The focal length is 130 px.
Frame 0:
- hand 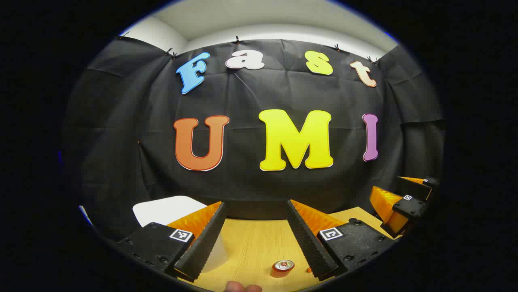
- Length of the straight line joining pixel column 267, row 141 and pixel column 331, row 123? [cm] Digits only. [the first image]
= 32.0
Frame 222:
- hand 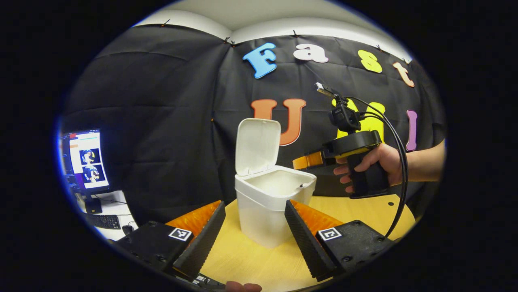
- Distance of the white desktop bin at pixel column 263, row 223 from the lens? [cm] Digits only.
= 29.0
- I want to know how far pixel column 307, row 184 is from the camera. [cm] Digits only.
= 32.2
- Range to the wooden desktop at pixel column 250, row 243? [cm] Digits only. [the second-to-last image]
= 40.3
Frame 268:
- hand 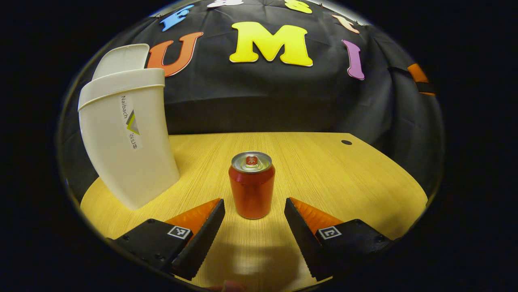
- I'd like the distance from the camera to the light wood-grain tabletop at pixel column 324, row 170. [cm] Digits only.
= 30.6
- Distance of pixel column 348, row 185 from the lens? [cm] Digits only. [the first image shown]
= 51.7
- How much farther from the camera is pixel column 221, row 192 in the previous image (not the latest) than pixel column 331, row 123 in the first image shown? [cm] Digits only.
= 33.2
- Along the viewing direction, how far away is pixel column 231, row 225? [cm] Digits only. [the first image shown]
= 53.9
